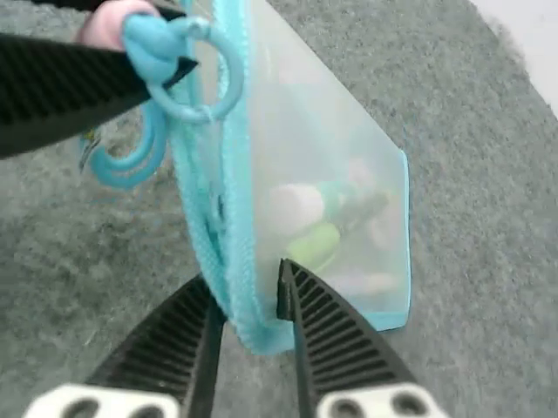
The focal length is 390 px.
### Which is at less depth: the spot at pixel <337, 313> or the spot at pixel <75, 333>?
the spot at pixel <337, 313>

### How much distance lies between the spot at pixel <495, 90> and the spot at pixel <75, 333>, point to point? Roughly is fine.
39cm

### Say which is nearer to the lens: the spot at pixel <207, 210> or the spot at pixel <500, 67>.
the spot at pixel <207, 210>

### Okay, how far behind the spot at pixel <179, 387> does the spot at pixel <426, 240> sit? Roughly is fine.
21cm

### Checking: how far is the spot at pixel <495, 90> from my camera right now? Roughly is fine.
36cm

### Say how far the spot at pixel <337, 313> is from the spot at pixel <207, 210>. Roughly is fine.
5cm

